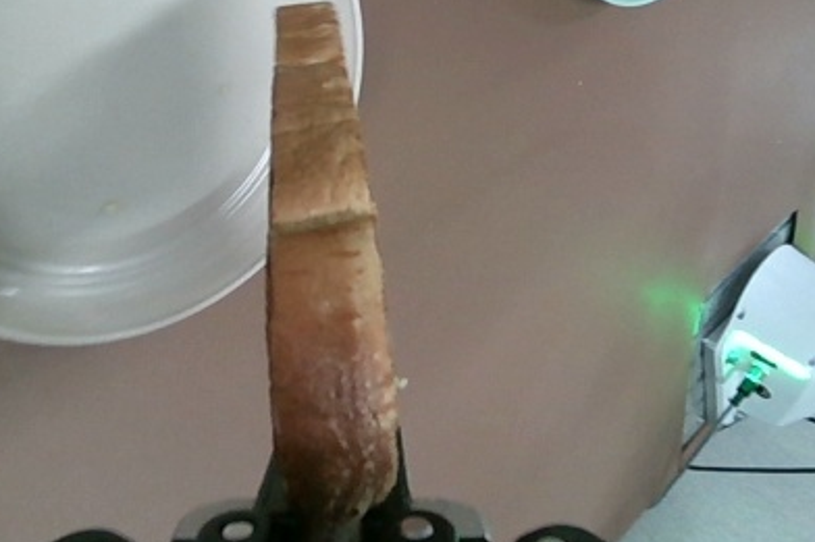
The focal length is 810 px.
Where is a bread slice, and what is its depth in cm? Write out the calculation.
Pixel: (331, 362)
Endpoints: (269, 266), (379, 260)
Span in pixels = sqrt((379 - 269)^2 + (266 - 260)^2) = 110 px
Physical span ≈ 1.6 cm
Depth = focal length * physical span / span in pixels = 810 * 1.6 / 110 = 11.8 cm
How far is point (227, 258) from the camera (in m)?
0.363
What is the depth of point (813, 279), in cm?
83.4
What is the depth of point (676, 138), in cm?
64.3
